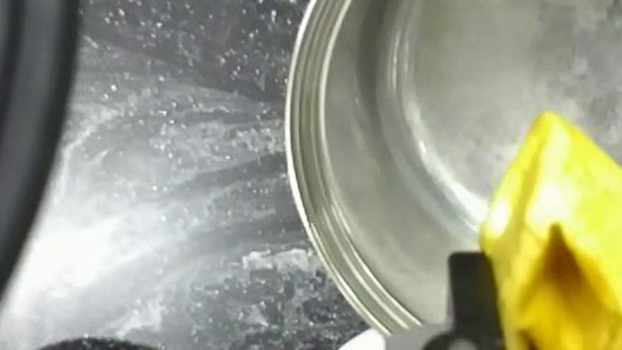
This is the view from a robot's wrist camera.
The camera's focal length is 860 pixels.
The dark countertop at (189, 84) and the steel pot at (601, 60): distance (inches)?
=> About 6.6 inches
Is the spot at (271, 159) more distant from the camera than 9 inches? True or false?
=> True
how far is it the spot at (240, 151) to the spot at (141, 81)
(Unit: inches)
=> About 2.0 inches
